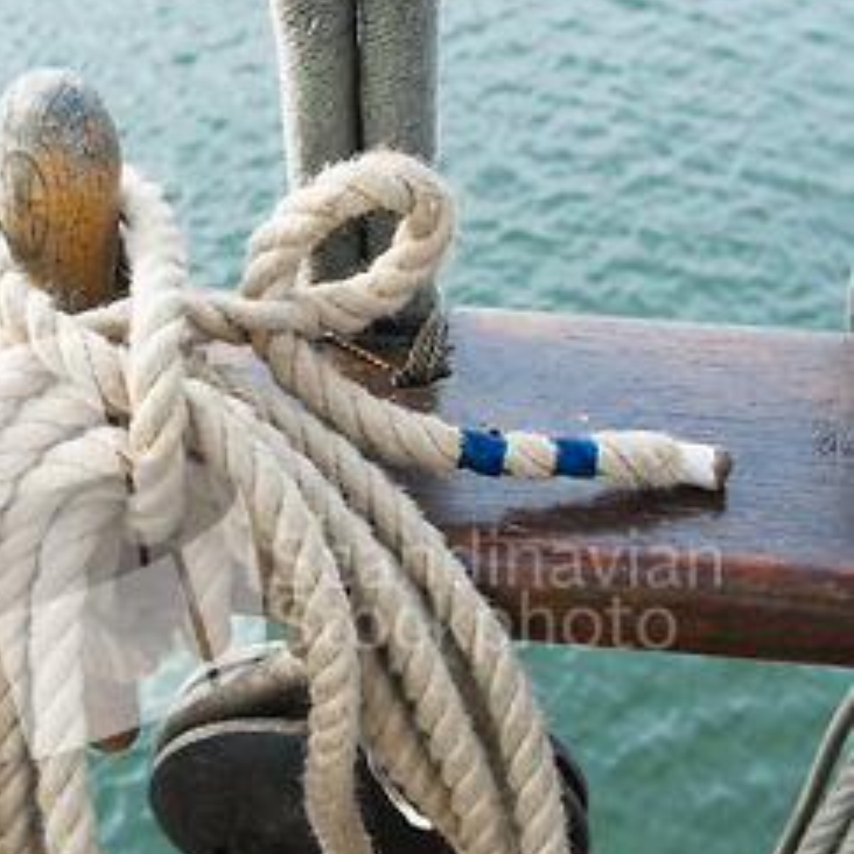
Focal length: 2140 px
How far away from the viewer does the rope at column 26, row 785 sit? ~46.5 inches
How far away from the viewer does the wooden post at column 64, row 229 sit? ~48.0 inches
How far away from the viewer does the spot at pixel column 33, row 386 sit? ~47.2 inches
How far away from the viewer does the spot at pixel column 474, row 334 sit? ~59.5 inches
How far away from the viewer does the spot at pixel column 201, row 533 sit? ~48.1 inches
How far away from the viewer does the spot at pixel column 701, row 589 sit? ~50.6 inches
